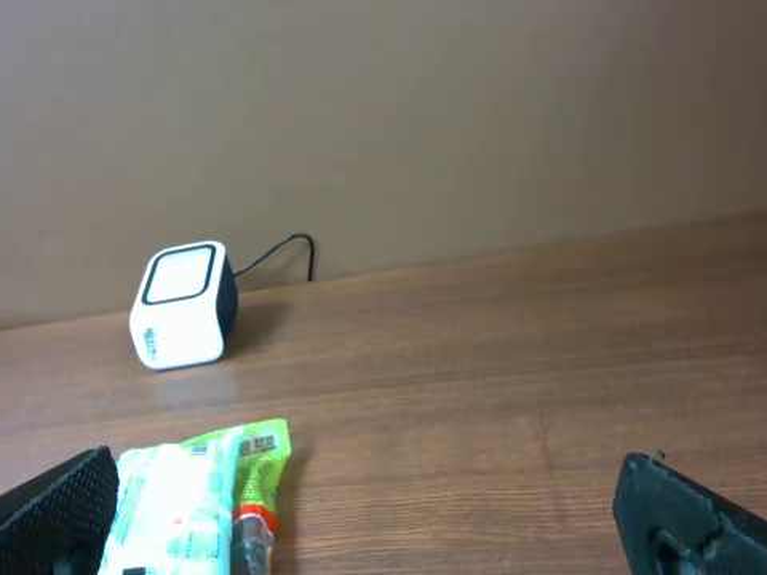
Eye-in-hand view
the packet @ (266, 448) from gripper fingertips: 27 centimeters
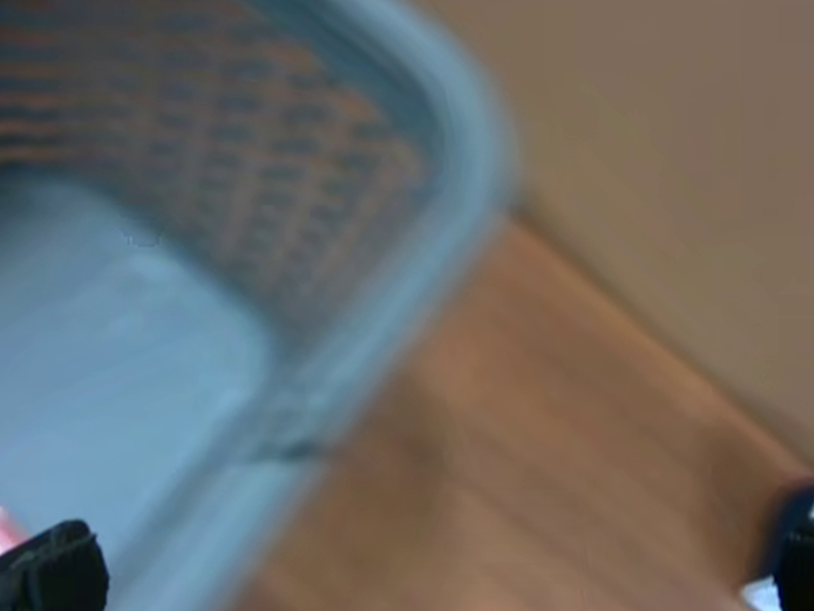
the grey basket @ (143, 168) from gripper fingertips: 38 centimeters
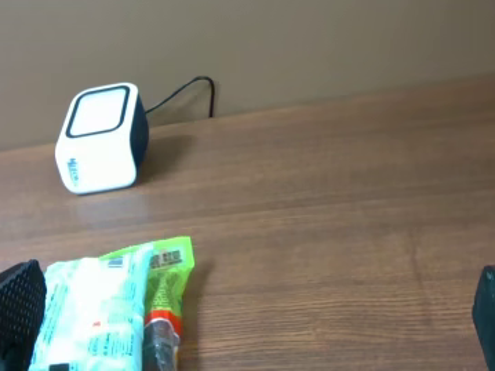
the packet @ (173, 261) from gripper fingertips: 27 centimeters
